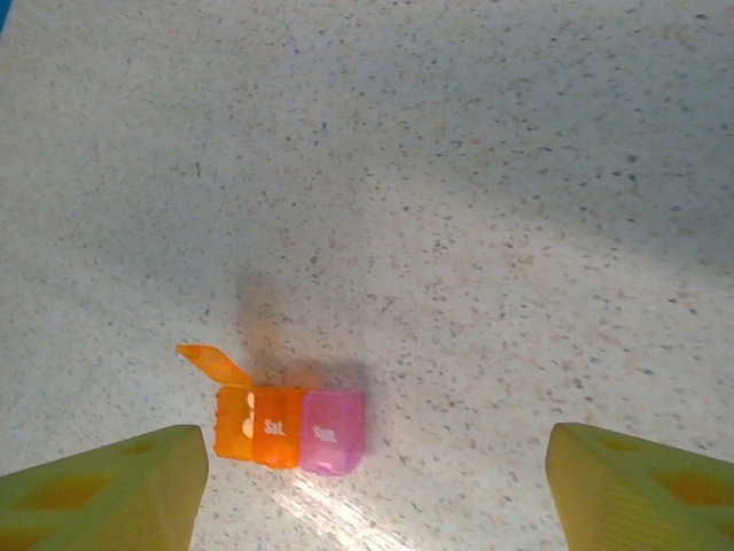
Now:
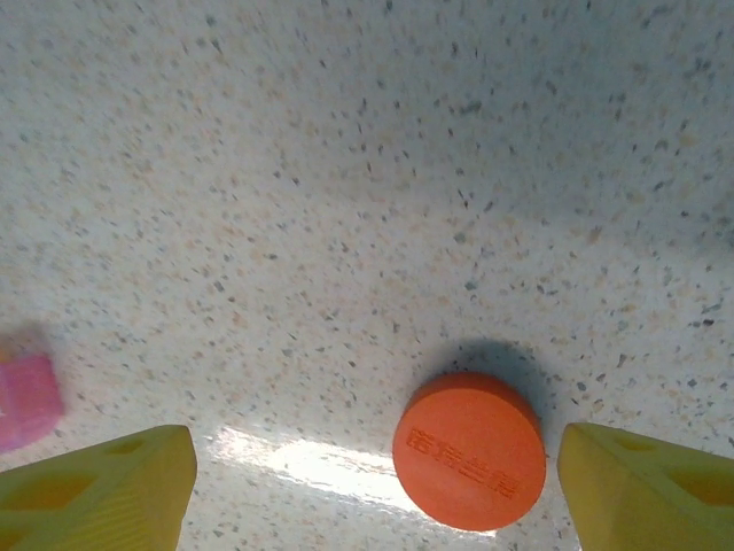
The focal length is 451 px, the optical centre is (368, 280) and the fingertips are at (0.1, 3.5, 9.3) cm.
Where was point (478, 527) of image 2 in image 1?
out of view
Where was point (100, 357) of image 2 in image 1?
[421, 412]
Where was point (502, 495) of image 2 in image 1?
out of view
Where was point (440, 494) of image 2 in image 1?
out of view
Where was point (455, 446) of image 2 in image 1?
out of view
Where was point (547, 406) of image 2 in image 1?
out of view
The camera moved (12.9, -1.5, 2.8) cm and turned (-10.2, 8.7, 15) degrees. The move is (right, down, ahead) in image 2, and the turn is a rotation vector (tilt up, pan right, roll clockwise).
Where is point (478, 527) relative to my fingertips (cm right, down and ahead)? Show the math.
In image 1: out of view, so can't triangulate
Depth by eye ≈ 14.9 cm
Right of the camera ≈ 3.7 cm
Down from the camera ≈ 8.3 cm
Offset = (right, down, depth) − fingertips = (3.7, 8.3, 14.9) − (0.1, 3.5, 9.3) = (3.6, 4.8, 5.6) cm
If I closed now, would that point be between the fingertips? no
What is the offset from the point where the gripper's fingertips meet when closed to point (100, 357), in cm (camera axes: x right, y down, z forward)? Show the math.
In image 1: (421, 412)
Lens distortion: small
With the camera's turn undone = (421, 412) rotated by (10.2, -8.7, -15) degrees = (373, 320)
Disparity in x = 373 − 100 = 273 px
Pixels from centre = 373 − 368 = 5 px
Depth = (focal length × move right − pixels from centre × move ahead) ÷ disparity = (451 × 12.9 − 5 × 2.8) ÷ 273 = (5817.9 − 14) ÷ 273 = 5803.9 ÷ 273 = 21.3 cm
Right of the camera ≈ -12.8 cm
Down from the camera ≈ 3.7 cm
Offset = (right, down, depth) − fingertips = (-12.8, 3.7, 21.3) − (0.1, 3.5, 9.3) = (-12.9, 0.2, 12.0) cm
If I closed now, would that point be between the fingertips? no
